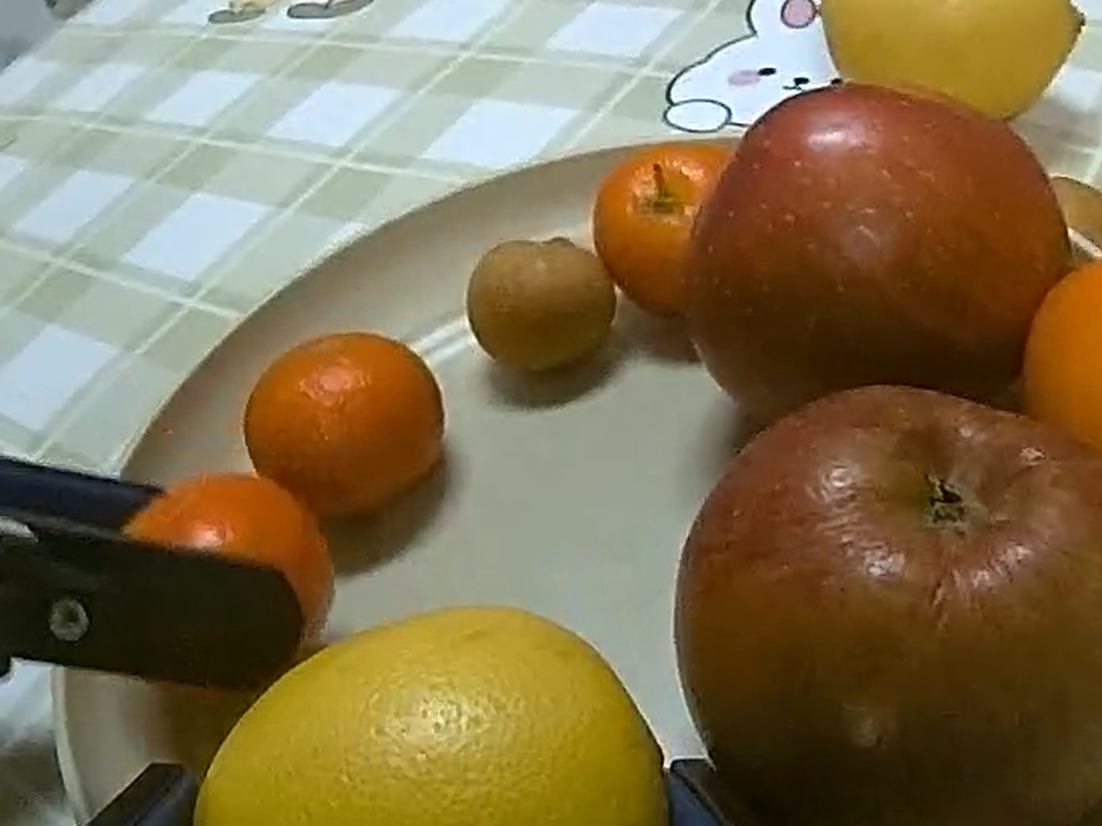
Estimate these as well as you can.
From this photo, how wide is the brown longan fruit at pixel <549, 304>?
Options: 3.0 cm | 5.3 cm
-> 3.0 cm
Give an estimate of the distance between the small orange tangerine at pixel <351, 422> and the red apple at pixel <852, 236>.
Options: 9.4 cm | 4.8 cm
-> 9.4 cm
